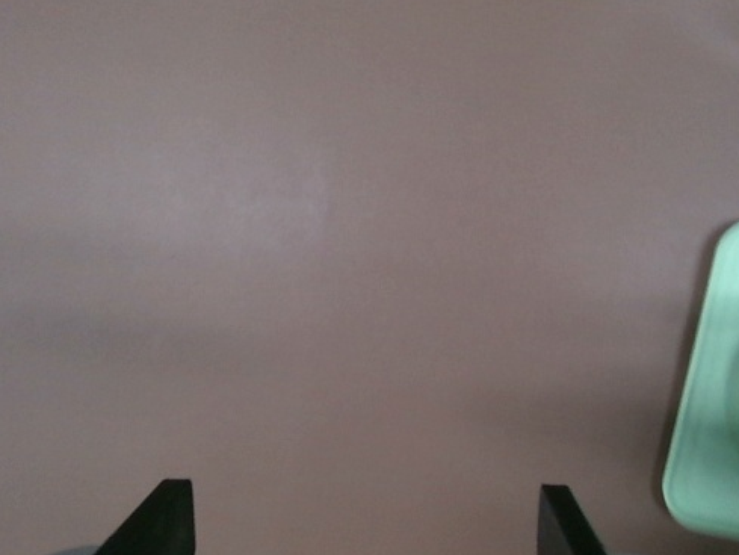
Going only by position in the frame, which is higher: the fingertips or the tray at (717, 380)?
The tray at (717, 380)
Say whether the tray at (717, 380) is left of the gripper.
No
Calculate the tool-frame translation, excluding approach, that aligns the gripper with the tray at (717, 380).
0.275 meters to the right, 0.038 meters down
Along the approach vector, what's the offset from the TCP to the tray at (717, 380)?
0.327 meters
